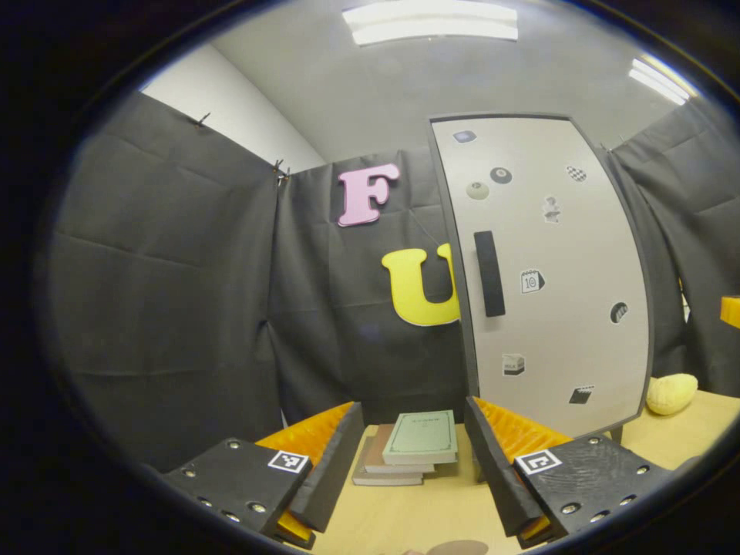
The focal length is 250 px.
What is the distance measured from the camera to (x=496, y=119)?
438 mm

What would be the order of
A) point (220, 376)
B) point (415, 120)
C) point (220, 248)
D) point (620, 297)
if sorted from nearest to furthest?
point (620, 297)
point (220, 376)
point (220, 248)
point (415, 120)

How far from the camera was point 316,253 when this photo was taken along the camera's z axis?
1.043 metres

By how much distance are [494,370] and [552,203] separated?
15.05 inches

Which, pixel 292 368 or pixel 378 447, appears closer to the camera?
pixel 378 447

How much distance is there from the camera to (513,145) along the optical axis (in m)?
0.408

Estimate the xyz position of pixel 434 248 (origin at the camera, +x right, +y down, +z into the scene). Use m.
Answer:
(0.245, -0.127, 0.914)

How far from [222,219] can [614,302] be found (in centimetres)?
128.2

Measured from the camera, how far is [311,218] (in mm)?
1106

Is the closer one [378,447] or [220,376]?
[378,447]

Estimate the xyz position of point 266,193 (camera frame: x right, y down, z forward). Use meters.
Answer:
(-0.557, -0.490, 1.139)

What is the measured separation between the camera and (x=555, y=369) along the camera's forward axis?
12.64 inches

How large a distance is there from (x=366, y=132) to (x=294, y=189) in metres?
1.652

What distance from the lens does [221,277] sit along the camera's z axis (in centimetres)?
84.6

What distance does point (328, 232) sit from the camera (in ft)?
3.494

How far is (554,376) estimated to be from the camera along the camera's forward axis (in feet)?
1.047

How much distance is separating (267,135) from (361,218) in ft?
4.814

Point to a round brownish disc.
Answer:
(459,547)

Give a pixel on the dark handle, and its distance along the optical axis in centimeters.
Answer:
(489, 274), 37.4 centimeters
